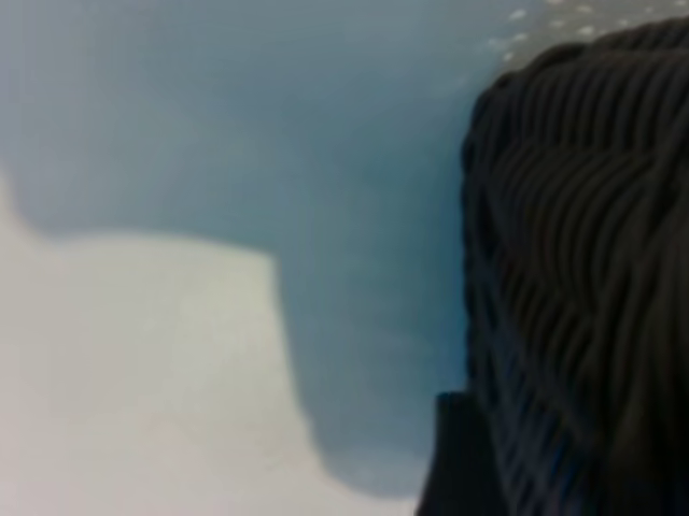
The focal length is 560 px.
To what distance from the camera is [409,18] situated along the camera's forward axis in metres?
0.151

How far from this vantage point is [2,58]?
0.133m
